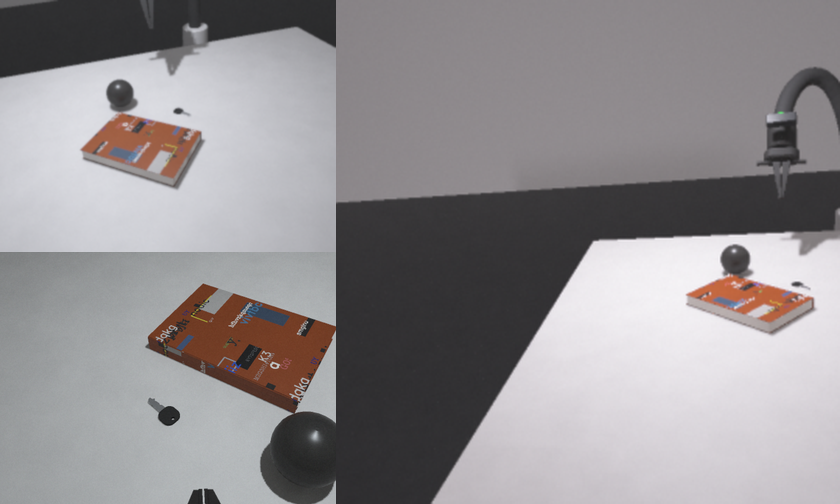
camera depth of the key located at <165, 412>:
0.363m
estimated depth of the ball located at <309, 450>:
0.255m
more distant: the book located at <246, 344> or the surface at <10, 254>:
the surface at <10, 254>
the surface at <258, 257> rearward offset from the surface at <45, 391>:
0.159m
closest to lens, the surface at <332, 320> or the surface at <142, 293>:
the surface at <332, 320>
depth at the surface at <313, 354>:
0.373m
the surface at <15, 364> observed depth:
0.441m
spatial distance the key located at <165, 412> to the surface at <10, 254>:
0.494m
